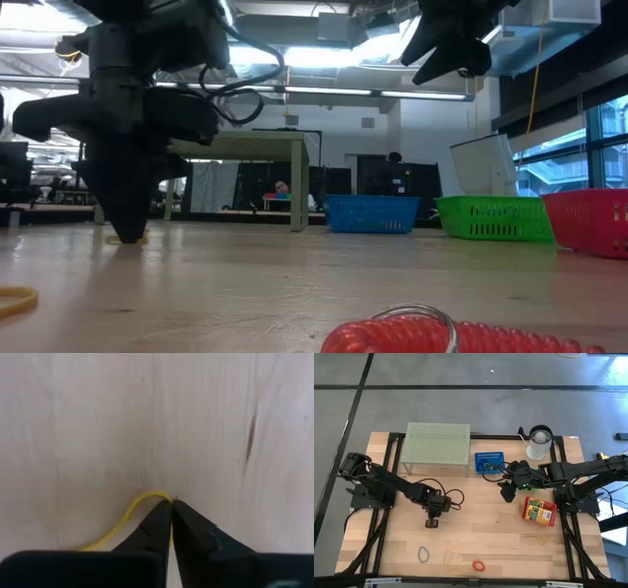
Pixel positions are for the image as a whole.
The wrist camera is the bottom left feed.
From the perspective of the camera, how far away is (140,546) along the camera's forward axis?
0.060 m

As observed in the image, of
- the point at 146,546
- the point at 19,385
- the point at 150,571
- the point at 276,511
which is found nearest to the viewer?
the point at 150,571

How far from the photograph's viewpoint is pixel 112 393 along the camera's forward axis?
3.36 inches

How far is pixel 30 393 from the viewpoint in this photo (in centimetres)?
8.2

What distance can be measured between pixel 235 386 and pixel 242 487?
44 mm

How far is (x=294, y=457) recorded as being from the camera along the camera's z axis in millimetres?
99

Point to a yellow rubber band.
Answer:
(152, 493)

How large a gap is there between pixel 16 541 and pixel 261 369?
0.426ft

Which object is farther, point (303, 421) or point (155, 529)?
point (303, 421)

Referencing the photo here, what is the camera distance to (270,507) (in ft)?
0.333

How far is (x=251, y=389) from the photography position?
0.091 metres

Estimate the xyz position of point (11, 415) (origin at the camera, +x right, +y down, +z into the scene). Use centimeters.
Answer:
(-5.8, -2.2, 8.2)

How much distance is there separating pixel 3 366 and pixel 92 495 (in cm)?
6.1

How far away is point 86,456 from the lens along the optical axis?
8.8 centimetres

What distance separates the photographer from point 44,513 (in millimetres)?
90

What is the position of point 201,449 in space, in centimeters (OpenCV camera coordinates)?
(1.9, -0.9, 9.3)

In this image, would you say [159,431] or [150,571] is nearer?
[150,571]
